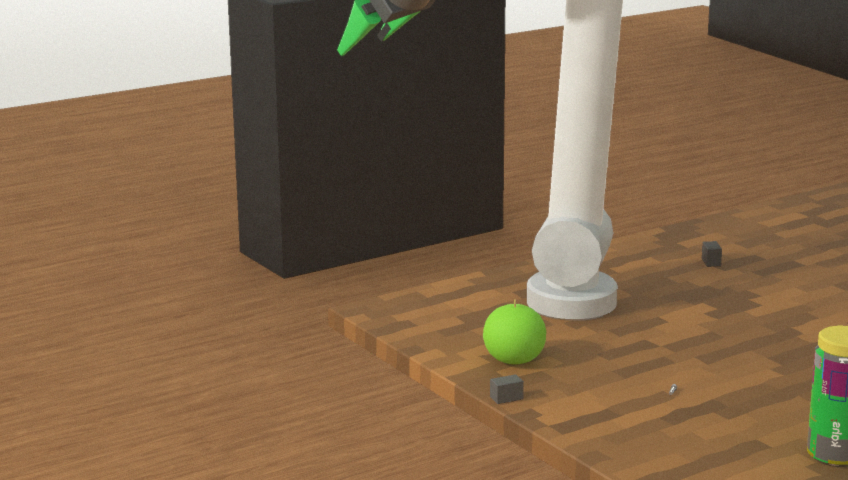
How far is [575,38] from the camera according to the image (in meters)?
2.04

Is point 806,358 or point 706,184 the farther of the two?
point 706,184

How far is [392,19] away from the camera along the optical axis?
2031mm

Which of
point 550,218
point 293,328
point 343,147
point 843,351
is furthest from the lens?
point 343,147

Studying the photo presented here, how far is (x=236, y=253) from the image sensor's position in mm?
4562

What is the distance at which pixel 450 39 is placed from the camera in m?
4.45

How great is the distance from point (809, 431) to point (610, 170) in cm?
362.2

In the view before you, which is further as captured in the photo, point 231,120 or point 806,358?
point 231,120

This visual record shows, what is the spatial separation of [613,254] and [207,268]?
2.25 meters

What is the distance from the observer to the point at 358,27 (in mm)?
2057

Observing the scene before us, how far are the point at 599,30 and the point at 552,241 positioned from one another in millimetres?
295

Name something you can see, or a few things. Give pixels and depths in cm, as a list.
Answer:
- block [506,389]: 188.6 cm

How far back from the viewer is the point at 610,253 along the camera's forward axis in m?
2.40

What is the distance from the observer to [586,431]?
71.55 inches

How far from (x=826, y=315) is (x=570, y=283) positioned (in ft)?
1.18

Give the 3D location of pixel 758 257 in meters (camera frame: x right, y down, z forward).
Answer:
(0.511, 0.027, 2.373)

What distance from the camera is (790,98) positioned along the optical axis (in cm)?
626.0

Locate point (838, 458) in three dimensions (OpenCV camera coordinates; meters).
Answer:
(0.459, 0.242, 1.720)
